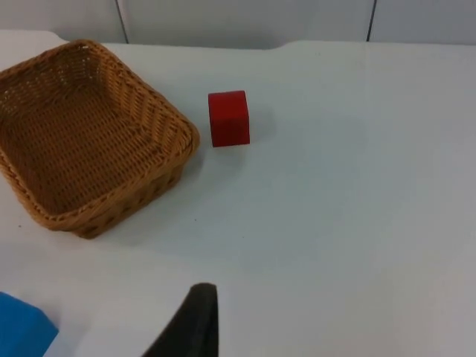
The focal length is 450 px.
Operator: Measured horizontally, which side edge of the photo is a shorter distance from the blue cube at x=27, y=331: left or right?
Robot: left
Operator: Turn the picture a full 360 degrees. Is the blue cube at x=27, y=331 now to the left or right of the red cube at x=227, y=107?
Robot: left
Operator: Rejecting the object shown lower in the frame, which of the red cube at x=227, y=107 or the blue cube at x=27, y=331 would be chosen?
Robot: the red cube
